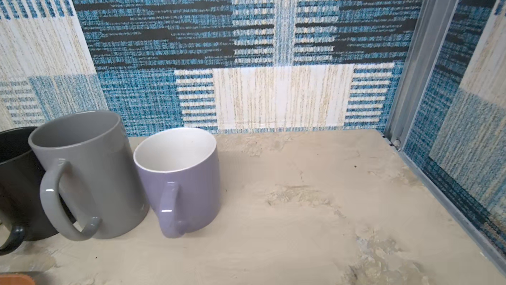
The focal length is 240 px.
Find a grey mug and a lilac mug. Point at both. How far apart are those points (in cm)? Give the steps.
Grey mug: pixel (80, 146), depth: about 21.4 cm
Lilac mug: pixel (176, 159), depth: about 31.0 cm
Offset across the image: about 5.7 cm
Depth offset = 31.0 - 21.4 = 9.6 cm
Total distance = sqrt(offset across the image^2 + depth offset^2) = sqrt(5.7^2 + 9.6^2) = 11.2 cm
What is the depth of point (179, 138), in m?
0.297
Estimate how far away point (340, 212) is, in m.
0.299
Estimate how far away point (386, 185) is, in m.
0.335
